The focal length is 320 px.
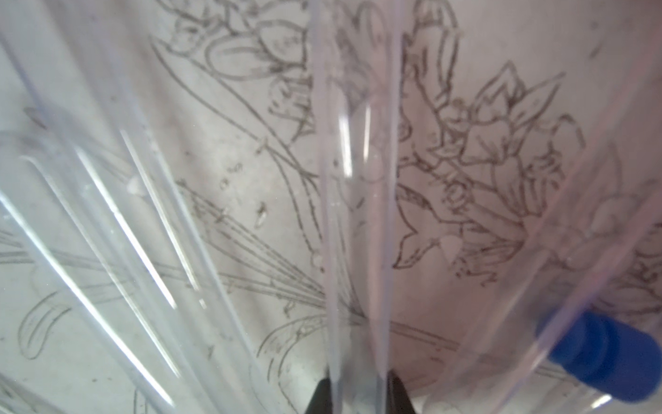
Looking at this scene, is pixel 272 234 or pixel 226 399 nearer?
pixel 272 234

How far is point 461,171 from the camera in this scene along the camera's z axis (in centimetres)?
6.1

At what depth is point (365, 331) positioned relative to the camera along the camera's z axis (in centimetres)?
8.3

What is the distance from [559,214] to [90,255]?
110mm

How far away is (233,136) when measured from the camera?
0.065 m

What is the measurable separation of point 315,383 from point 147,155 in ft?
0.239

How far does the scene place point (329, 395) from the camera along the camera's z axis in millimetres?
84

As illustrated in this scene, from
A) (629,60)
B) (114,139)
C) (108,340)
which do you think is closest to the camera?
(629,60)

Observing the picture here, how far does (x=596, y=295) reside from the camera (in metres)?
0.068

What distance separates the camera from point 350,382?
0.304ft

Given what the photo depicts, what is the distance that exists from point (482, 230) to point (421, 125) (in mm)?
26

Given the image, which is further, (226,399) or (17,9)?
(226,399)

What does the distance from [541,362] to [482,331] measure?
20mm

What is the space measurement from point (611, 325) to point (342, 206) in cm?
6.4

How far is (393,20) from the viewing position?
0.171ft

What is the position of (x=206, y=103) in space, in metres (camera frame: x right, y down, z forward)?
(-0.023, -0.018, 0.063)

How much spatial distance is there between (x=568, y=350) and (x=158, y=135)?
0.097 metres

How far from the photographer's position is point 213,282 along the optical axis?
0.083 metres

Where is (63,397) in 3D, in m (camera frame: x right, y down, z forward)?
(-0.093, 0.062, 0.118)

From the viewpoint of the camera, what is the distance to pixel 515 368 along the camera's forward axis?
81 mm

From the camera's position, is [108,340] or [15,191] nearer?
[15,191]

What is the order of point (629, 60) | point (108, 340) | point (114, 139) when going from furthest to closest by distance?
1. point (108, 340)
2. point (114, 139)
3. point (629, 60)

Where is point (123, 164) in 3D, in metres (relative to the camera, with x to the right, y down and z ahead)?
(-0.044, -0.008, 0.072)
